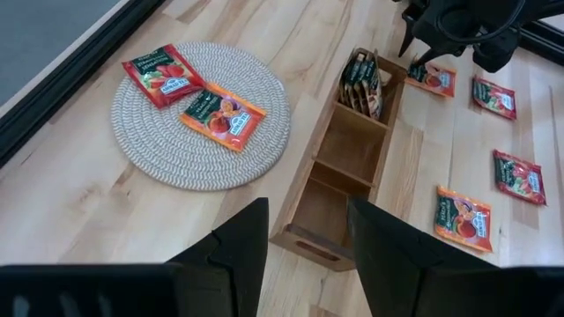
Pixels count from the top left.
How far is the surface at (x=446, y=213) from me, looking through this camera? ~343 millimeters.
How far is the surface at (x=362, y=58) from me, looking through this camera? ~333 millimeters.
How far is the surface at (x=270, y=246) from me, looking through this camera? ~288 millimeters.
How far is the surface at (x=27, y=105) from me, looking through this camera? ~278 millimeters.
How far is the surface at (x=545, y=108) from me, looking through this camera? ~473 millimeters.
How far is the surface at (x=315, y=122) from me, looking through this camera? ~362 millimeters.
